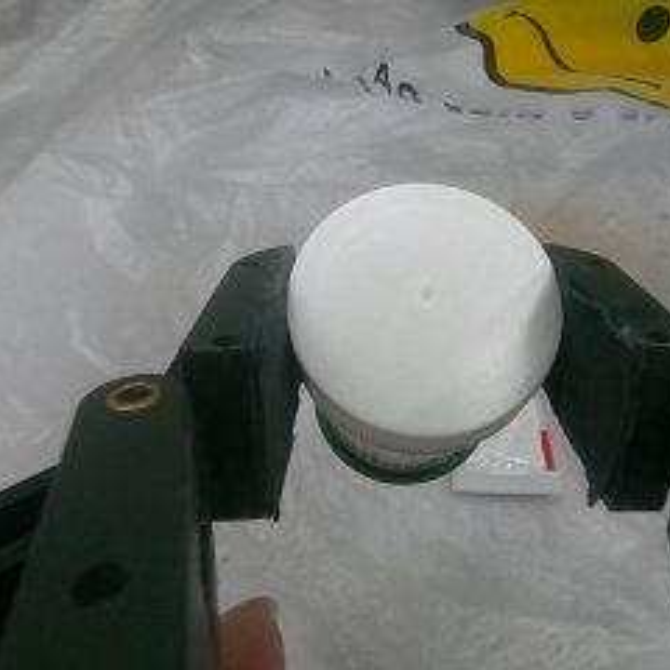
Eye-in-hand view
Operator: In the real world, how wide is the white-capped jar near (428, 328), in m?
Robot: 0.038 meters
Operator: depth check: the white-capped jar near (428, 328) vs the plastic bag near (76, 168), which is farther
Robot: the plastic bag
